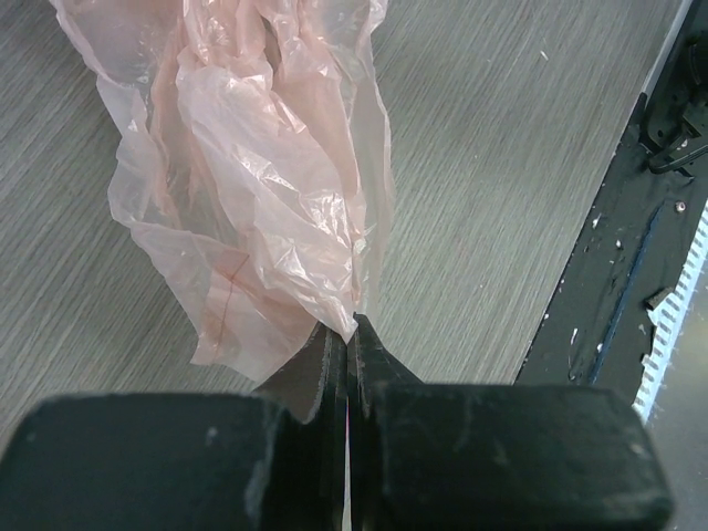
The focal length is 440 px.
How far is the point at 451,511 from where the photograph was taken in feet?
0.096

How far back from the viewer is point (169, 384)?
0.779 ft

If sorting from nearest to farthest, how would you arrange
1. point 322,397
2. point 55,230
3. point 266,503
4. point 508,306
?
point 266,503 → point 322,397 → point 55,230 → point 508,306

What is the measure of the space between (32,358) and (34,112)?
128mm

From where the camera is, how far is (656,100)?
1.204 ft

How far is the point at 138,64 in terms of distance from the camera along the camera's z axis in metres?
0.167

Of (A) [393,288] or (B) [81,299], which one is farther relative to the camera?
(A) [393,288]

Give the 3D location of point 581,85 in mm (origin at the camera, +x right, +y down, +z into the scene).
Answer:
(185, -149, 351)

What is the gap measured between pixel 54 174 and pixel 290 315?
17.5 cm

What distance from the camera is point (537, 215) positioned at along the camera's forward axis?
327mm

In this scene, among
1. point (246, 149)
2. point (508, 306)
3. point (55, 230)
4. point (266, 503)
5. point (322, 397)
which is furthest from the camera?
point (508, 306)

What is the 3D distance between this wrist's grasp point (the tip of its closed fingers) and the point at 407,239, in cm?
15.1

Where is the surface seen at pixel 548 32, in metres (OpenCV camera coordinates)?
(0.155, -0.188, 0.344)

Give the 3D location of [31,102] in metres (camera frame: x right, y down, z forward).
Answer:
(-0.170, -0.087, 0.226)

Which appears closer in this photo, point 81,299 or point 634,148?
point 81,299

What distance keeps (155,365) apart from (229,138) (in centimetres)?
15.8

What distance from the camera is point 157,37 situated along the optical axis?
0.166 meters

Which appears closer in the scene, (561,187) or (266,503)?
(266,503)

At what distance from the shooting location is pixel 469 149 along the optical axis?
1.022ft

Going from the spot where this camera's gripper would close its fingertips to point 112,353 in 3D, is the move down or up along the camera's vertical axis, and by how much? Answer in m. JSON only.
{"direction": "down", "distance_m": 0.027}

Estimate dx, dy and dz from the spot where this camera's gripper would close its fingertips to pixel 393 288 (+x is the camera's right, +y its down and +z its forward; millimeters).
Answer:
(28, -5, 135)

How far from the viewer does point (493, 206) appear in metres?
0.315

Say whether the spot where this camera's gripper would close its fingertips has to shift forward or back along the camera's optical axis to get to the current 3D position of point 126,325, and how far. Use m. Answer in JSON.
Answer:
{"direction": "forward", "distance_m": 0.084}

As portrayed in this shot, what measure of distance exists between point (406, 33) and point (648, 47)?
240 millimetres

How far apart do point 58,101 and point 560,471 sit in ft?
0.931

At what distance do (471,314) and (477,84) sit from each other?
168mm

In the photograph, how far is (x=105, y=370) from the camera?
0.748ft
